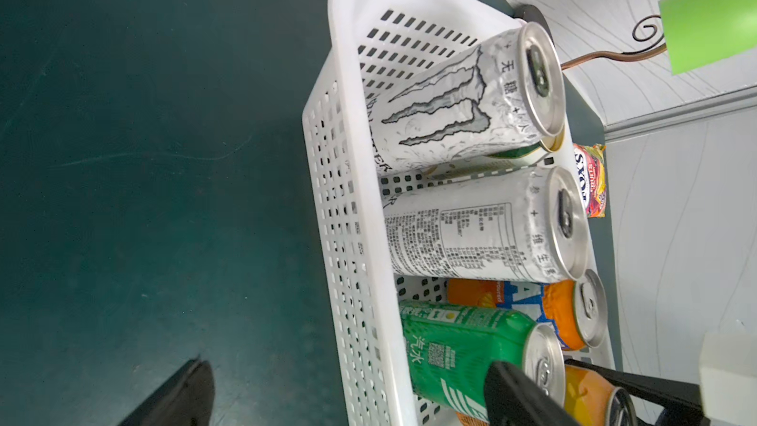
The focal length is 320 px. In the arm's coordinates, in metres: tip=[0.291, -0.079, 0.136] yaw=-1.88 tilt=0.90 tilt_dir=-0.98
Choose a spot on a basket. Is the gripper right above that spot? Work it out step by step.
Basket: at (403, 22)
Where the gripper would land: (223, 322)
Gap right in the image: about 0.068 m
Gap up in the image: about 0.168 m
Image right, in the arm's axes = (cos(yaw), sin(yaw)) = (cos(-1.88), sin(-1.88)) = (-0.304, -0.953)
Image up, in the arm's axes = (-sin(yaw), cos(yaw)) = (0.953, -0.304)
Move = gap right * image right + gap up * image up = 0.068 * (-0.304, -0.953) + 0.168 * (0.953, -0.304) = (0.139, -0.116) m
Target = tip + move = (0.291, -0.079) + (0.139, -0.116) = (0.430, -0.195) m
Distance to move = sqrt(0.139^2 + (-0.116)^2) = 0.181 m
Lined up (within 0.02 m)? 0.181 >= 0.02, so no
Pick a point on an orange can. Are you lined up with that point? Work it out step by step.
Orange can: at (569, 306)
Where the gripper would land: (223, 322)
Gap right in the image: about 0.201 m
Gap up in the image: about 0.003 m
Image right, in the arm's axes = (cos(yaw), sin(yaw)) = (cos(-1.88), sin(-1.88)) = (-0.304, -0.953)
Image up, in the arm's axes = (-sin(yaw), cos(yaw)) = (0.953, -0.304)
Move = gap right * image right + gap up * image up = 0.201 * (-0.304, -0.953) + 0.003 * (0.953, -0.304) = (-0.058, -0.192) m
Target = tip + move = (0.291, -0.079) + (-0.058, -0.192) = (0.233, -0.271) m
Distance to move = sqrt((-0.058)^2 + (-0.192)^2) = 0.201 m
Lined up (within 0.02 m)? 0.201 >= 0.02, so no
